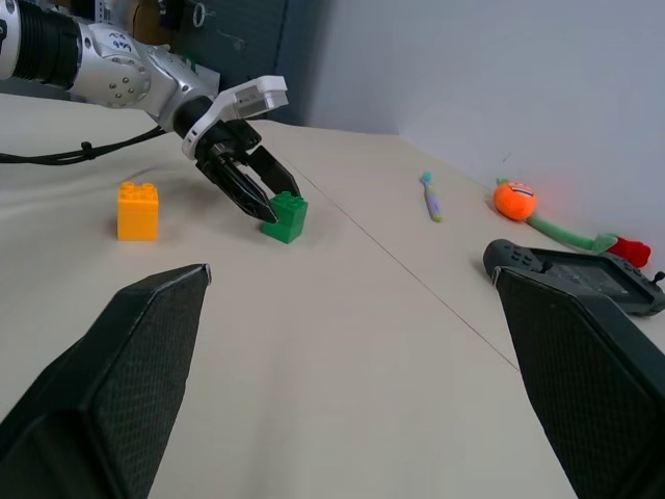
<question>What is the depth value of the surface at (257,466)?</question>
<answer>Around 8.1 in</answer>
<question>How far does the surface at (296,378) lie from the point of view of this shot?</question>
<answer>Around 10.3 in</answer>
<question>Depth-wise, the surface at (133,247) or the surface at (500,225): which comes first?</question>
<answer>The surface at (133,247)</answer>
<question>distance from camera to the surface at (173,121)?</question>
<answer>Around 15.3 in</answer>
<question>For this image, determine the depth of the surface at (145,59).</question>
<answer>Around 14.1 in</answer>
